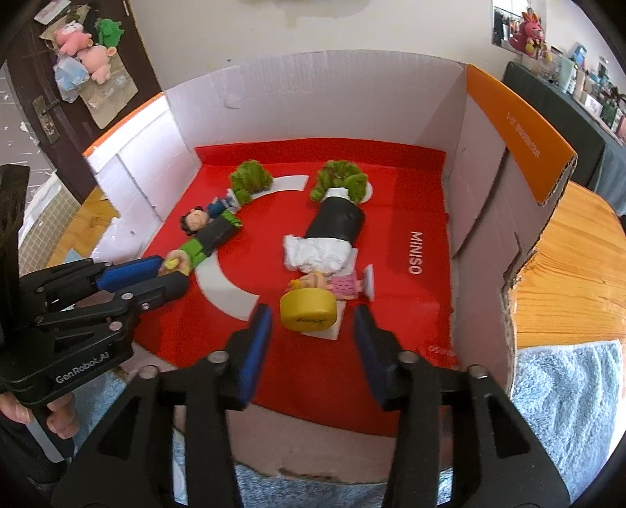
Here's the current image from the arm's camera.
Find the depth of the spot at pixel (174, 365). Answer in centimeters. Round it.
It's roughly 12 centimetres from the lens.

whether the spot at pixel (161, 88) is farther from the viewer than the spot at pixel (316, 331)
yep

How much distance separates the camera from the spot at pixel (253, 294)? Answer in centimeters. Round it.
Close to 15 centimetres.

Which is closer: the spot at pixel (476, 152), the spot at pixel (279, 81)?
The spot at pixel (476, 152) sits closer.

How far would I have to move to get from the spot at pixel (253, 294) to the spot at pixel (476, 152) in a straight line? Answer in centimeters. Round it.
It comes to 17 centimetres.

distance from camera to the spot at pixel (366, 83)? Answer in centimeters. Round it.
Roughly 14 centimetres from the viewpoint.

